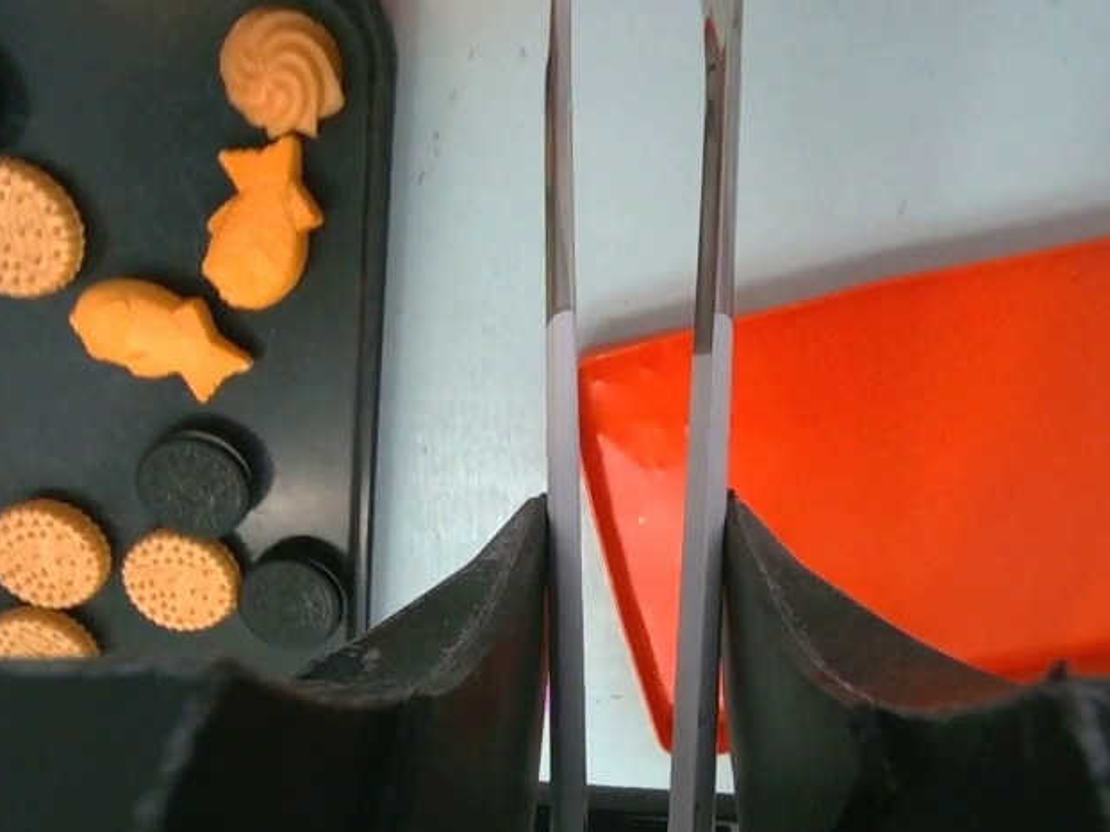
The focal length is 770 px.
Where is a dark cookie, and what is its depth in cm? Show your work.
Position in the image: (289, 590)
Edge pixels: (241, 603), (341, 603)
Span in pixels = 341 - 241 = 100 px
Actual span ≈ 4.4 cm
Distance = focal length · actual span / span in pixels = 770 · 4.4 / 100 = 33.9 cm
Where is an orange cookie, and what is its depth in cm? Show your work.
Position in the image: (47, 554)
Edge pixels: (5, 510), (90, 595)
Span in pixels = √((90 - 5)² + (595 - 510)²) = 120 px
Actual span ≈ 4.8 cm
Distance = focal length · actual span / span in pixels = 770 · 4.8 / 120 = 30.8 cm
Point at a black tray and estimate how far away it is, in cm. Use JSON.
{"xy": [116, 115], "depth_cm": 27.3}
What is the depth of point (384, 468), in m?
0.322
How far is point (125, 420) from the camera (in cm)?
31.2
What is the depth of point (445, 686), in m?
0.065
